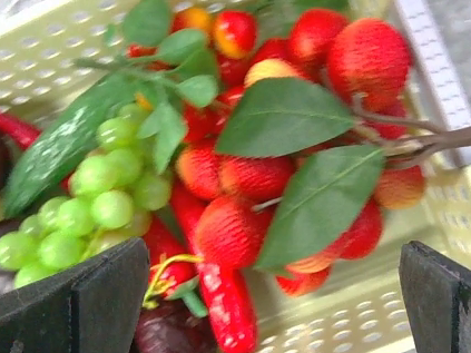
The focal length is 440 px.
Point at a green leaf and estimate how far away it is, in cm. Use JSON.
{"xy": [327, 194], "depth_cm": 17.8}
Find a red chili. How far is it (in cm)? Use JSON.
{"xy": [223, 286], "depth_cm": 23.9}
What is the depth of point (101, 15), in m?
0.217
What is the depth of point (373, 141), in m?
0.181
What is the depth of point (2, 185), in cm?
25.5
